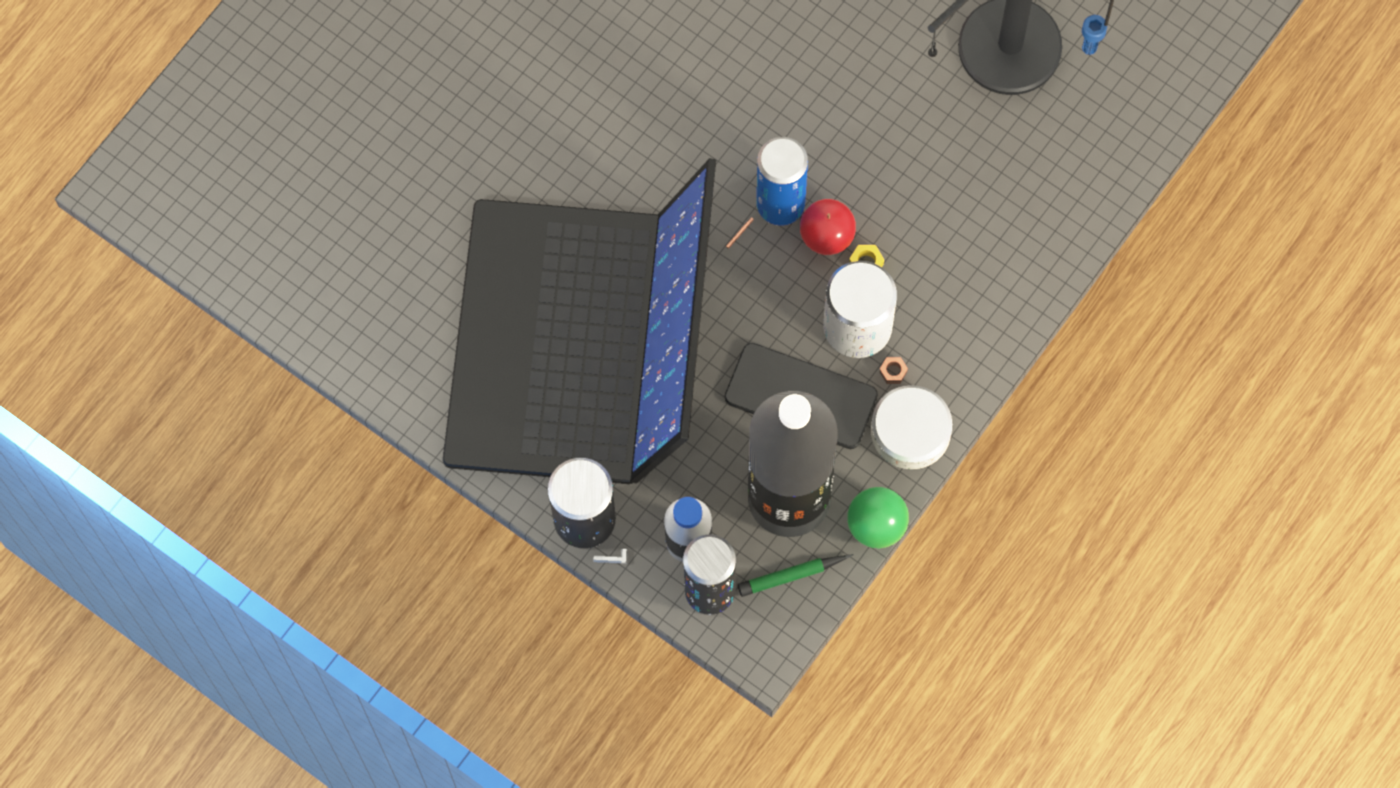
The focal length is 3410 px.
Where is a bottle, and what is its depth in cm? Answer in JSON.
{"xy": [791, 463], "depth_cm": 337.1}
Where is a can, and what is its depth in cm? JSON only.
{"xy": [709, 574], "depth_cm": 345.3}
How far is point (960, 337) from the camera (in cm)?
367.0
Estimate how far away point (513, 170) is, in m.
3.73
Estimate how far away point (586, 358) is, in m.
3.65
